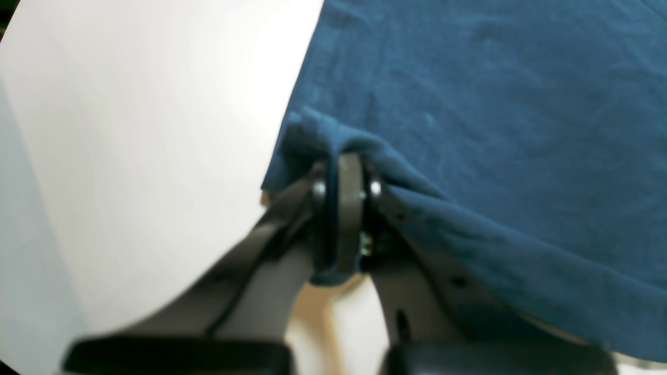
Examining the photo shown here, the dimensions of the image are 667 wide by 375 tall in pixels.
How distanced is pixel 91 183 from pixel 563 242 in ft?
0.97

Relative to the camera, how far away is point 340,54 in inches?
6.92

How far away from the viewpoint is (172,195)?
17.3 centimetres

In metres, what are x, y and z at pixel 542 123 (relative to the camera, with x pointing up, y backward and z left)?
(0.044, -0.187, -0.135)

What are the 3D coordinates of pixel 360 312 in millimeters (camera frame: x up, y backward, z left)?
(-75, -173, -13)

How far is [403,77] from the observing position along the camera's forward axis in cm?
17.9

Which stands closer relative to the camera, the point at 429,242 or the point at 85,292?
the point at 429,242

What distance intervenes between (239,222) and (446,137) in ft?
0.46

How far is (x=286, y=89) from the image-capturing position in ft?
0.59

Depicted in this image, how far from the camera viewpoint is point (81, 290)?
0.17 meters

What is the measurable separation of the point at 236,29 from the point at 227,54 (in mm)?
18

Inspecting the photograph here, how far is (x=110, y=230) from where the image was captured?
0.17 meters

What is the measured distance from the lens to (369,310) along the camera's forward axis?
174mm

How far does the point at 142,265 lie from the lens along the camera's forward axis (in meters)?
0.17

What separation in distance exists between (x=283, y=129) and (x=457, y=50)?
0.411 feet

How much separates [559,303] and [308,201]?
0.587ft

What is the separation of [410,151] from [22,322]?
255 millimetres

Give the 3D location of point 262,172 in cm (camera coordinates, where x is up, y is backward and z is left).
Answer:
(1.1, -17.7, 4.8)

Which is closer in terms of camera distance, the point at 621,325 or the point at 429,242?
the point at 429,242

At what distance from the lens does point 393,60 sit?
0.589ft

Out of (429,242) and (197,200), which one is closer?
(429,242)
